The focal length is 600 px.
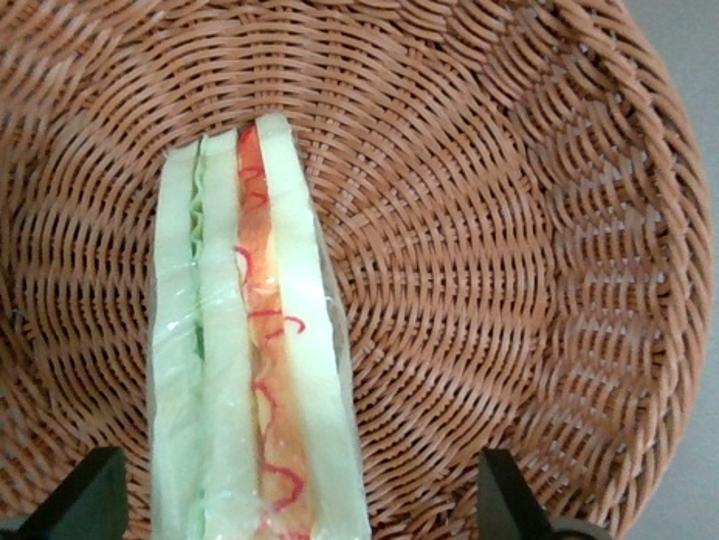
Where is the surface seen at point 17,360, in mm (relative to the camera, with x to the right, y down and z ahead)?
(-139, 37, 241)

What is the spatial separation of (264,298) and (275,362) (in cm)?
1.9

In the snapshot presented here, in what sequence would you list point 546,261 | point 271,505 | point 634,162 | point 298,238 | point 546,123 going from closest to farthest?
point 271,505 → point 298,238 → point 634,162 → point 546,123 → point 546,261

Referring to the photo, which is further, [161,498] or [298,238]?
[298,238]

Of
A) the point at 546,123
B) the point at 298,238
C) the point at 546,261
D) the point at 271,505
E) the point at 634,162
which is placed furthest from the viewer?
the point at 546,261

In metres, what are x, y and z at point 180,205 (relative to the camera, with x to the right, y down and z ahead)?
(-0.058, -0.021, 0.194)

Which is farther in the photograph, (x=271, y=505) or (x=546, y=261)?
(x=546, y=261)

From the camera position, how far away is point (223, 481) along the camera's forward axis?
13.7cm

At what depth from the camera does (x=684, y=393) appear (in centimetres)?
20.3

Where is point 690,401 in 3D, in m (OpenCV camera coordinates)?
(0.112, 0.044, 0.204)

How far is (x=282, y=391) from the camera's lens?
0.150 m

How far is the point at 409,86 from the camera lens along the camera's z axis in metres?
0.230

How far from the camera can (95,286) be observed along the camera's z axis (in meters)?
0.238

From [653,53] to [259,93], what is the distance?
0.137 metres

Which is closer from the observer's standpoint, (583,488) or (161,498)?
(161,498)

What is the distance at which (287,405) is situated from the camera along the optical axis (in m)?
0.148

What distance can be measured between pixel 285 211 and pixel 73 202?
105mm

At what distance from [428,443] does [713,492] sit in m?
0.137

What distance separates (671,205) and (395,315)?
10.6 cm

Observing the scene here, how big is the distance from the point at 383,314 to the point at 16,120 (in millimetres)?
157

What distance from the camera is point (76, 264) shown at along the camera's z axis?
0.237 meters

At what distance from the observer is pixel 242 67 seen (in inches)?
8.96

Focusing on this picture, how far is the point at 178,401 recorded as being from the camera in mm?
153
